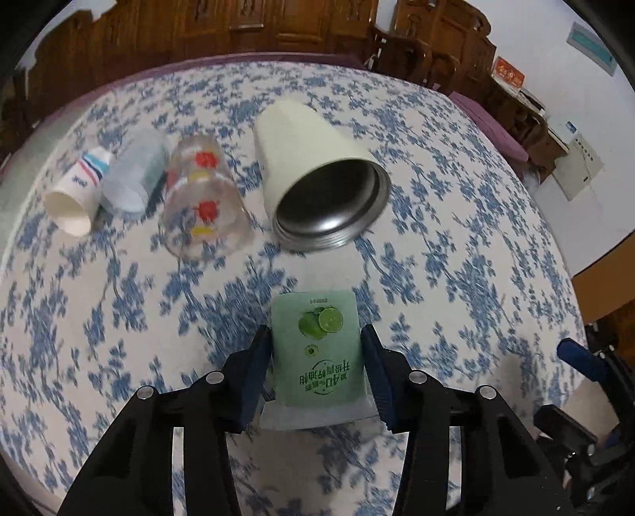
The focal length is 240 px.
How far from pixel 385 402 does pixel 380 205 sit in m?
0.151

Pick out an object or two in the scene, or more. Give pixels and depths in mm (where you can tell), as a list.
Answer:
- large cream metal-lined cup (317, 183): 192 mm
- striped paper cup (77, 195)
- pale blue cup (132, 174): 168 mm

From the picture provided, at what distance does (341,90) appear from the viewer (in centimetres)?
37.3

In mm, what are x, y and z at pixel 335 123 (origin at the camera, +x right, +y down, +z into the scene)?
(26, -210, 304)

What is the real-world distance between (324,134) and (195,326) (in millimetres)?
165

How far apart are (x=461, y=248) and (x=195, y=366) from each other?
279 mm

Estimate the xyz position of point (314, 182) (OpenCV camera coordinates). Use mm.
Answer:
(-2, -72, 191)

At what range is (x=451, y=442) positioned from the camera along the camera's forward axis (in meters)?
0.148

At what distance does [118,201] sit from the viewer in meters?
0.179

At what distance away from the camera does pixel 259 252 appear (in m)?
0.196

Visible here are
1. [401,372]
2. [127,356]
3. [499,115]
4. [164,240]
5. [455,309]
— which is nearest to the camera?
[401,372]

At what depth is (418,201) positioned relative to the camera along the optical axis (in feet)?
0.841

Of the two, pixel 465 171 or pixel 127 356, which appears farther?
pixel 465 171

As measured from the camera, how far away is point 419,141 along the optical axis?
12.88 inches

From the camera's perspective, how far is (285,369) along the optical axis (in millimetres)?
105

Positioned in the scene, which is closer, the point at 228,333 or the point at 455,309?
the point at 228,333

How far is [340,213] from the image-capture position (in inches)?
8.19

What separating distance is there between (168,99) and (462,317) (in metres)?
0.549
